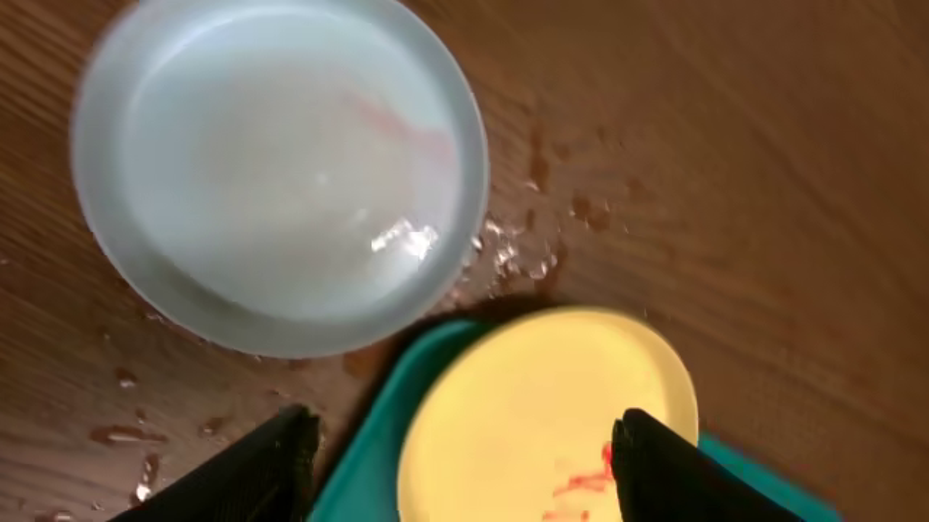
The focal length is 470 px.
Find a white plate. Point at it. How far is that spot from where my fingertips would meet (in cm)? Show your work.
Where the fingertips would meet: pixel (462, 429), depth ≈ 9.5 cm
White plate: pixel (279, 142), depth ≈ 23.1 cm
Ahead = object depth − fingertip depth = 23.1 − 9.5 = 13.6 cm
Right of the fingertips ≈ -9.1 cm
Down from the fingertips ≈ -9.3 cm
Straight-line distance = √(ahead² + right² + down²) = √(13.6² + (-9.1)² + (-9.3)²) = 18.8 cm
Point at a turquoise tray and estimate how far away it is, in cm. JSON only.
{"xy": [359, 492], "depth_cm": 26.1}
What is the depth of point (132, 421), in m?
0.229
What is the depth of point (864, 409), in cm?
39.2
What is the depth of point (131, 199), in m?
0.214
